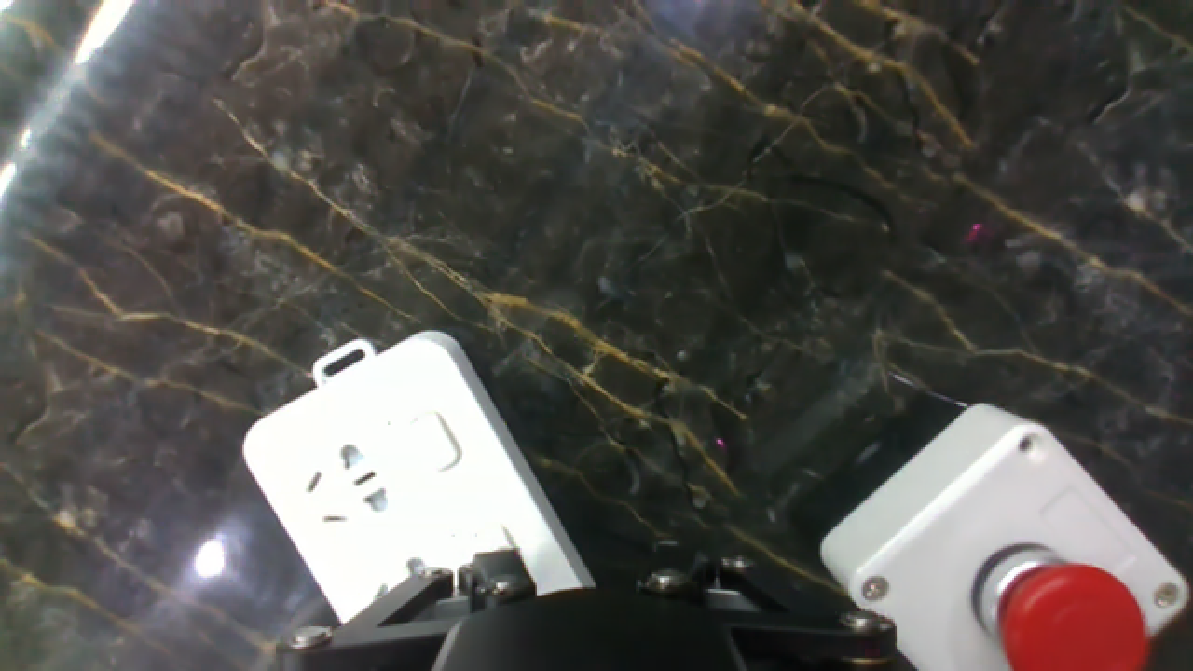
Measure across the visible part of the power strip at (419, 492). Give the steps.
Real size ≈ 7.5 cm
Opposite edges: (305, 558), (512, 440)
Apparent size = sqrt((512 - 305)^2 + (558 - 440)^2) = 238 px
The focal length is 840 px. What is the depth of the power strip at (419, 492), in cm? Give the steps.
Depth = focal length * real size / apparent size = 840 * 7.5 / 238 = 26.5 cm
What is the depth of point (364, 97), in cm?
28.7
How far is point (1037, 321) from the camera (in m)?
0.297
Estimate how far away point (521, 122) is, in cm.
28.9
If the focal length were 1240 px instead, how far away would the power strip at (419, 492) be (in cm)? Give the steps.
Depth = focal length * real size / apparent size = 1240 * 7.5 / 238 = 39.1 cm
